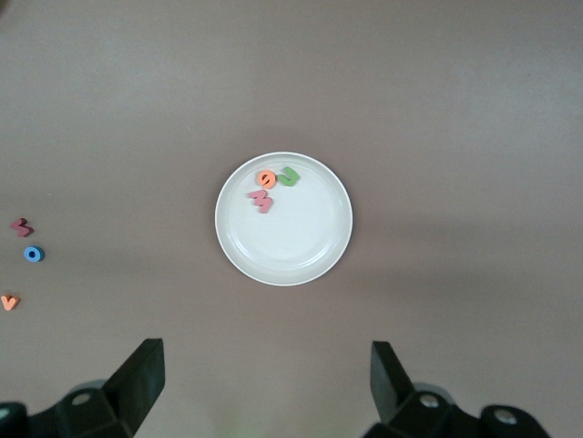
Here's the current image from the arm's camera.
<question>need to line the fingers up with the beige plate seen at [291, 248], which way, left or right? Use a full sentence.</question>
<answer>The lateral correction needed for the beige plate seen at [291, 248] is to the right.</answer>
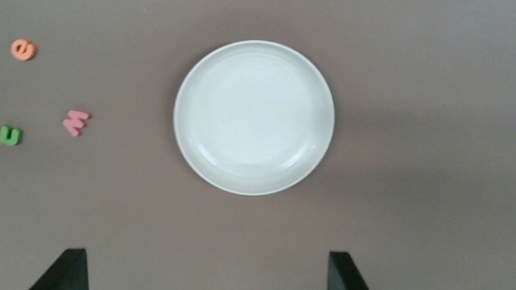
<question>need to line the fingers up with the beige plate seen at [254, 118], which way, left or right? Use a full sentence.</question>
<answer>The lateral correction needed for the beige plate seen at [254, 118] is to the right.</answer>
